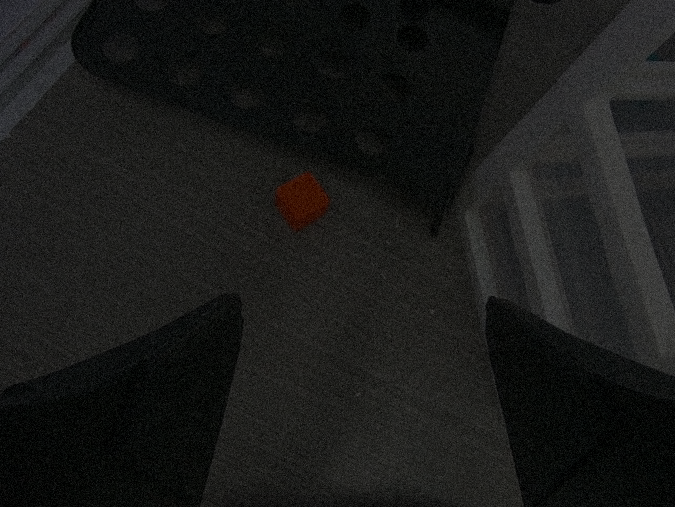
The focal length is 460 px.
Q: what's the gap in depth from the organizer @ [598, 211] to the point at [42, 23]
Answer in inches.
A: 7.1in
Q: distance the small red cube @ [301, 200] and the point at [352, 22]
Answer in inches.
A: 6.3in
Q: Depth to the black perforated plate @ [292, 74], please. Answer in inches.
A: 12.2in
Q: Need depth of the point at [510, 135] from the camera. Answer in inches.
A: 9.9in
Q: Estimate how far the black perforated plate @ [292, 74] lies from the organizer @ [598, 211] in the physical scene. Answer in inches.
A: 8.4in
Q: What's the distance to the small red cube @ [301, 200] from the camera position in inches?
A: 11.2in
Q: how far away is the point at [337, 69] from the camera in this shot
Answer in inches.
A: 12.7in
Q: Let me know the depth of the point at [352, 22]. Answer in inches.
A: 13.7in
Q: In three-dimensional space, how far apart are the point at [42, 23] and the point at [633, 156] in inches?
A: 17.2in
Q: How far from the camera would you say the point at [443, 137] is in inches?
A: 12.3in
